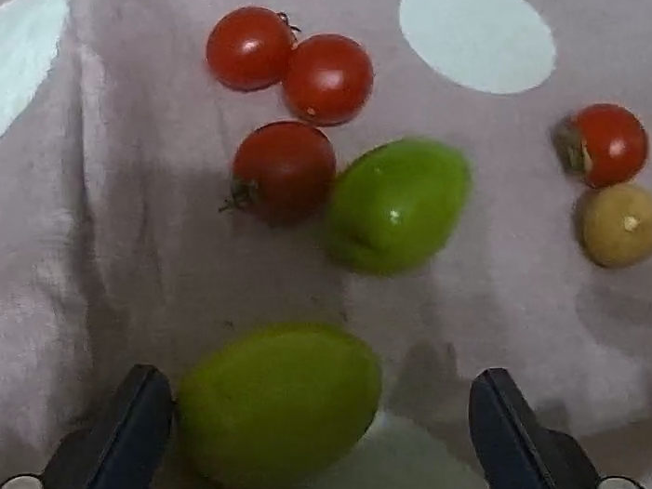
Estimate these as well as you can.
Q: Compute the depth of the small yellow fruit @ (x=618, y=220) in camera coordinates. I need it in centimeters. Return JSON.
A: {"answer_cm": 15.7}
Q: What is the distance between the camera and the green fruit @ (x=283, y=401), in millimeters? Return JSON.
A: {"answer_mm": 111}
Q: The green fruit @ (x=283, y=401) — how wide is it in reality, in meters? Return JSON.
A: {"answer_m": 0.046}
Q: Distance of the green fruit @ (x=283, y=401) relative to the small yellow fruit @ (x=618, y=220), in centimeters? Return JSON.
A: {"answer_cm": 11.4}
